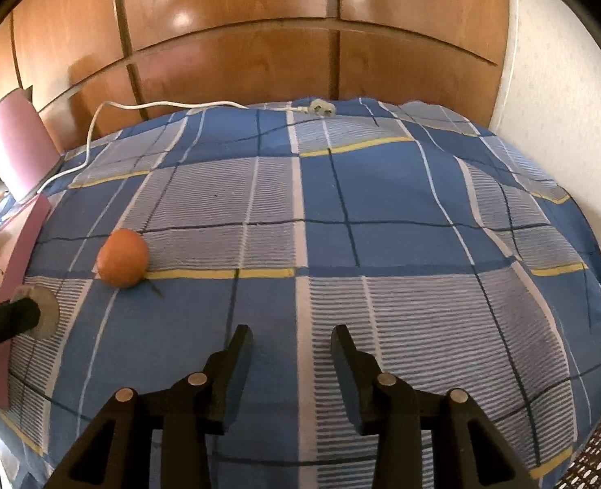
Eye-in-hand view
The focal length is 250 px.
Q: From where the camera stands, is pixel (x=183, y=227) or the plug at (x=321, y=108) closer?
Options: pixel (x=183, y=227) | the plug at (x=321, y=108)
A: pixel (x=183, y=227)
Q: what is distance of pixel (x=92, y=146) to the camera
Options: 23.4 centimeters | 36.3 centimeters | 56.3 centimeters
A: 36.3 centimeters
Q: Who is nearer to the camera, pixel (x=437, y=360) or pixel (x=359, y=175)?
Options: pixel (x=359, y=175) | pixel (x=437, y=360)
A: pixel (x=437, y=360)
Q: what depth is pixel (x=477, y=170) at
Options: 14.1 centimeters | 20.5 centimeters | 43.7 centimeters | 29.9 centimeters
A: 20.5 centimeters
Q: Depth estimate for pixel (x=353, y=473), please.
Options: 15.3 centimeters | 7.4 centimeters | 3.6 centimeters
A: 7.4 centimeters
Q: At what distance from the camera does pixel (x=323, y=90) appear?
Options: 41.6 centimeters | 27.2 centimeters
A: 41.6 centimeters
